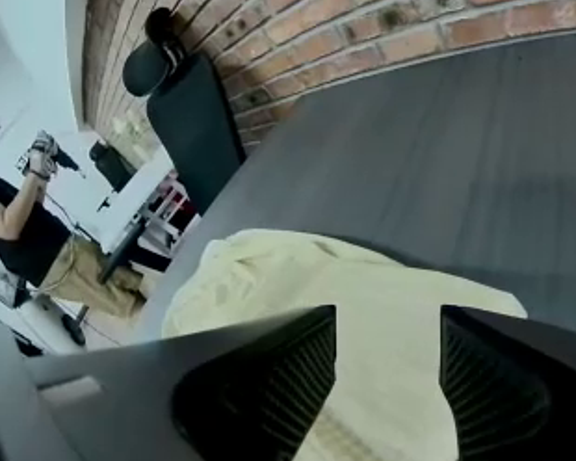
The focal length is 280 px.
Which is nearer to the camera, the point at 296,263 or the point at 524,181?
the point at 524,181

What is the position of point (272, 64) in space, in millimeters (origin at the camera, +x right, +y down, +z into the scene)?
(-57, -379, 599)

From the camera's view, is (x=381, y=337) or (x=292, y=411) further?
(x=381, y=337)

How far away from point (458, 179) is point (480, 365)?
194mm

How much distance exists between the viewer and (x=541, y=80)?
7.32 inches

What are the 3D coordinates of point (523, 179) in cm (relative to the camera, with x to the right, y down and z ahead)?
(18.2, -3.4, 16.5)

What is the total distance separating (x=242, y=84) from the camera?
0.74 metres

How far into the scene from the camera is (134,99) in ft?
4.54

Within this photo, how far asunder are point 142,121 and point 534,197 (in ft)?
5.94

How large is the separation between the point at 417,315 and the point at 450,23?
0.40 m

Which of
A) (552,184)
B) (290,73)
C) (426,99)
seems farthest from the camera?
(290,73)

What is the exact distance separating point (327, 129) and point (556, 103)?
33.3 centimetres

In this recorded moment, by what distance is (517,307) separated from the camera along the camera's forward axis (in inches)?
5.16

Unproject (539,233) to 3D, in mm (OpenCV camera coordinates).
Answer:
(166, 11, 140)

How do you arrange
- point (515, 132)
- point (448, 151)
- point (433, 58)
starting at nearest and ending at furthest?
point (515, 132) → point (448, 151) → point (433, 58)

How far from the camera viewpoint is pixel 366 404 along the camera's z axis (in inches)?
6.75

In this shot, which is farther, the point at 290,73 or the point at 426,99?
the point at 290,73

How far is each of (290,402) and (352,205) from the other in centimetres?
23.3

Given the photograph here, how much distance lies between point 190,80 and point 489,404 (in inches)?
30.77

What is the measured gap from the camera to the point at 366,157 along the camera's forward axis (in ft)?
1.05

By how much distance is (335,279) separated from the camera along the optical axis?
0.795 feet

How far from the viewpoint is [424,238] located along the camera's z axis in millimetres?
209

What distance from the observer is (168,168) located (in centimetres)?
115.1
